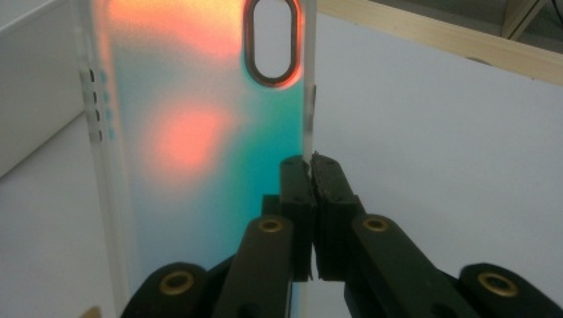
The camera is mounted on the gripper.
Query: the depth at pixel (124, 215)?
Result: approx. 4.9 in
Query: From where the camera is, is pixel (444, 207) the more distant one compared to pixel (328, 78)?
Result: no
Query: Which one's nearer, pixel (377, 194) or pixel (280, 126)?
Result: pixel (280, 126)
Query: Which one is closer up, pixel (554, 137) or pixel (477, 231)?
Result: pixel (477, 231)
